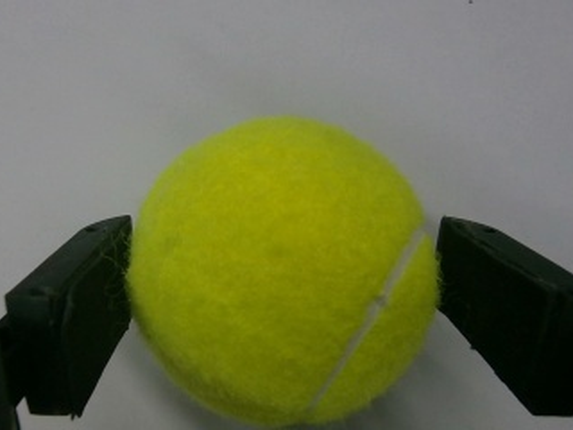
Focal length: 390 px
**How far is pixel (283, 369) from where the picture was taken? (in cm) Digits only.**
6.7

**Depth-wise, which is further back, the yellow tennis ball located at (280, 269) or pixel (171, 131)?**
pixel (171, 131)

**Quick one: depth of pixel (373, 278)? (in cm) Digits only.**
7.0

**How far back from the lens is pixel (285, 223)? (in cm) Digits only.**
6.7

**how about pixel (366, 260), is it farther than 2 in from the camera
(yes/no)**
Yes

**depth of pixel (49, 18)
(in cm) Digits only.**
15.6

